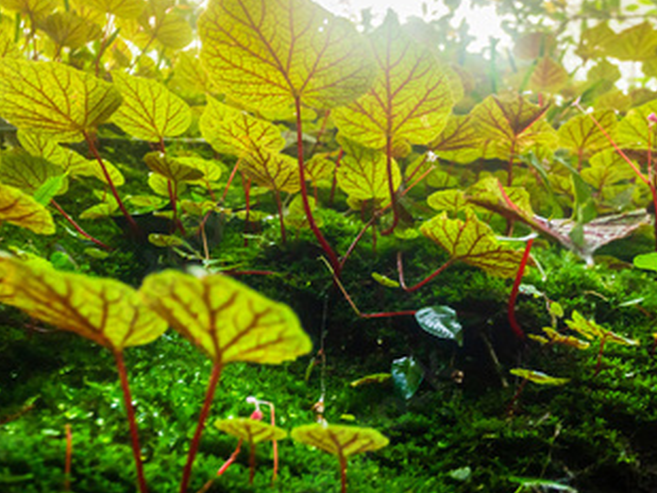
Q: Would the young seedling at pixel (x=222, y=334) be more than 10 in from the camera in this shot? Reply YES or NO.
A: NO
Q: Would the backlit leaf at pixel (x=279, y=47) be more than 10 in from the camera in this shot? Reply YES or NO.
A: NO
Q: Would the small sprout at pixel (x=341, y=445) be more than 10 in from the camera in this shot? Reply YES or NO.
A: NO
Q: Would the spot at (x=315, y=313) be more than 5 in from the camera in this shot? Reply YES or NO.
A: YES
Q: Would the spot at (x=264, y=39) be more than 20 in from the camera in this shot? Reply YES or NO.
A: NO
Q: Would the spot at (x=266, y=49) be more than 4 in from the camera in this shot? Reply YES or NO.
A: YES
